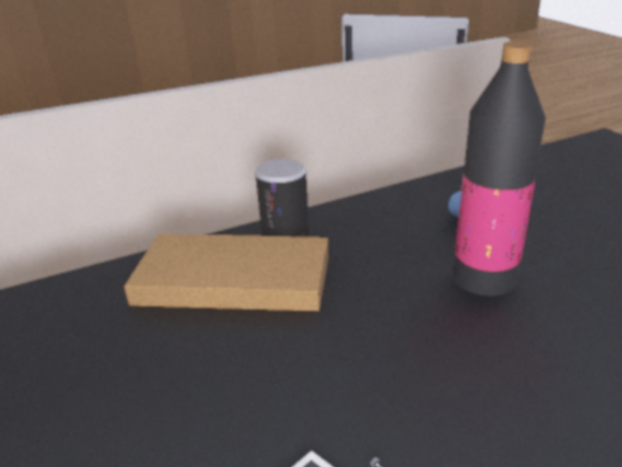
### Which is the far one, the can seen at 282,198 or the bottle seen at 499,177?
Probably the can.

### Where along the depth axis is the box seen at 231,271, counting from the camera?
Its depth is about 79.7cm.

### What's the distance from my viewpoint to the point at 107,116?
114.6cm.

